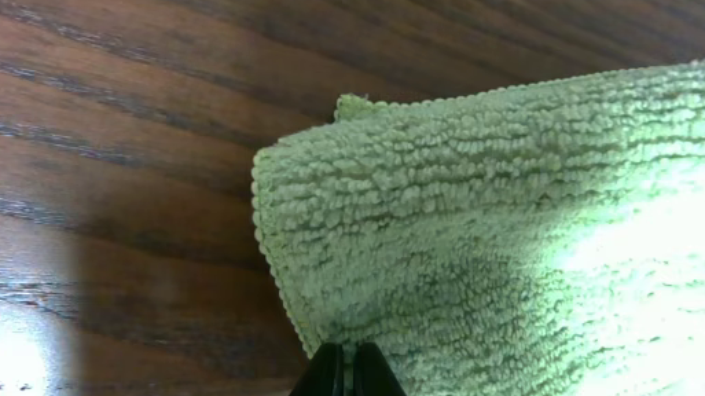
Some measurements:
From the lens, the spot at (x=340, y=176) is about 81 millimeters away.
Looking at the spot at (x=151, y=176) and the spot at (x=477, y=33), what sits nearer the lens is the spot at (x=151, y=176).
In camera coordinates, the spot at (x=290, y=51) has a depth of 94 millimeters.
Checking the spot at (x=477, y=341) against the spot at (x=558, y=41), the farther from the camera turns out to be the spot at (x=558, y=41).
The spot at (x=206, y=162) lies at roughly 90 millimeters from the camera.
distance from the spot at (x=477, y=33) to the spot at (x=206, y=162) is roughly 72 millimeters
